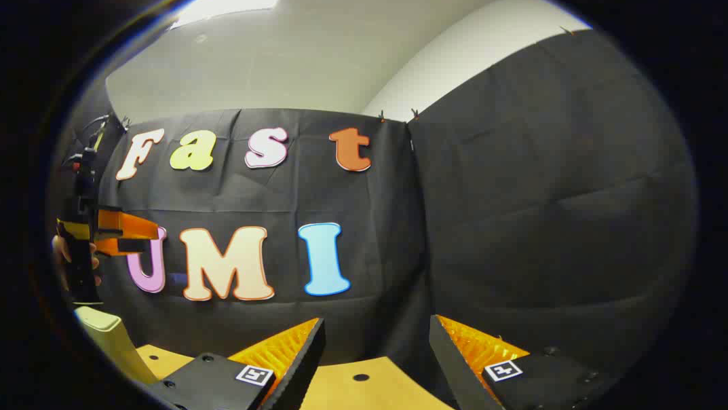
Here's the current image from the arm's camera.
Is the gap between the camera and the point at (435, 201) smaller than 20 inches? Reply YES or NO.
NO

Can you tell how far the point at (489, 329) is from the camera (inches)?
~23.5 inches

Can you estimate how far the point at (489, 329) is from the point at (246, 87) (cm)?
~321.7 centimetres

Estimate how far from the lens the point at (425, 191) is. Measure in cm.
~112.6 centimetres

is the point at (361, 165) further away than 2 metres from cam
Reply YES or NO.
NO

